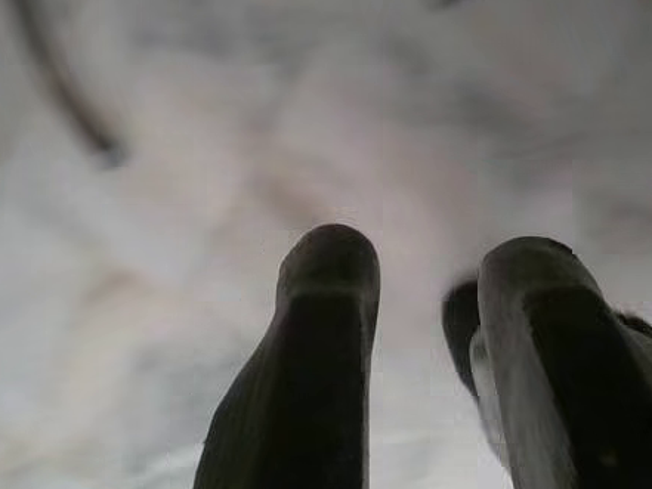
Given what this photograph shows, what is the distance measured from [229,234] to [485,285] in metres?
0.563

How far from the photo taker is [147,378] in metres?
0.683

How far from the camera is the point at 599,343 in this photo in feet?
0.214

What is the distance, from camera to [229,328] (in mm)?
651

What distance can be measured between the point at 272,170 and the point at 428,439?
317 millimetres

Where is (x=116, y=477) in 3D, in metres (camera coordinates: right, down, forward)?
(-0.233, 0.261, 0.705)

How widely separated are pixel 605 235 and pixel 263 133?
1.179ft

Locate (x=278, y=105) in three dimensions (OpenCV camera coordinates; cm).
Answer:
(-4.9, -14.5, 63.4)

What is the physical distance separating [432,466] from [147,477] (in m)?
0.317

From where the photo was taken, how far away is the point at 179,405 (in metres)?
0.674

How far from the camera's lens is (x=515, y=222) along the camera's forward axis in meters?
0.578

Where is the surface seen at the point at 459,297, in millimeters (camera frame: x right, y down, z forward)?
(132, 53, 593)

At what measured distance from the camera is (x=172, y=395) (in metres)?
0.675

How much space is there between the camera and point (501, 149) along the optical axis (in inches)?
22.78

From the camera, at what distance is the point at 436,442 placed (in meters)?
0.605

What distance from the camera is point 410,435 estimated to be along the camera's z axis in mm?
611
